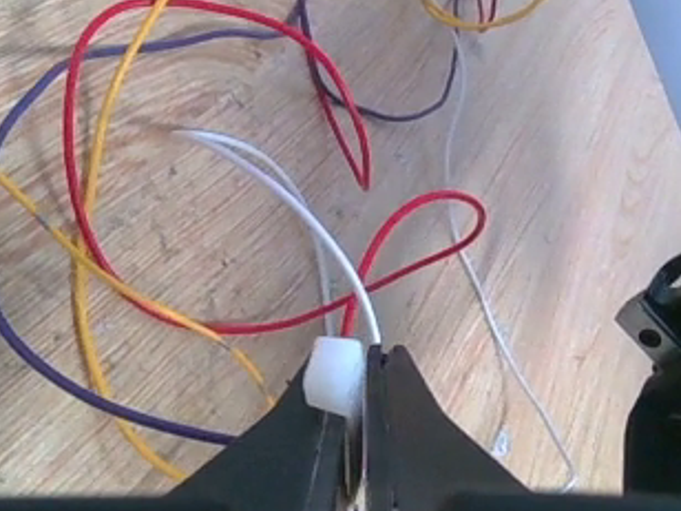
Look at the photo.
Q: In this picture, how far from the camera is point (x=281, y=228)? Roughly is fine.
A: Close to 235 millimetres.
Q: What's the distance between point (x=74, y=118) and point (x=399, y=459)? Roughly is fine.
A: It's about 119 millimetres.
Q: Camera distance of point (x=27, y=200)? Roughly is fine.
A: 170 millimetres from the camera.
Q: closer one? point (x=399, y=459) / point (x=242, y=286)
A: Point (x=399, y=459), by the look of it.
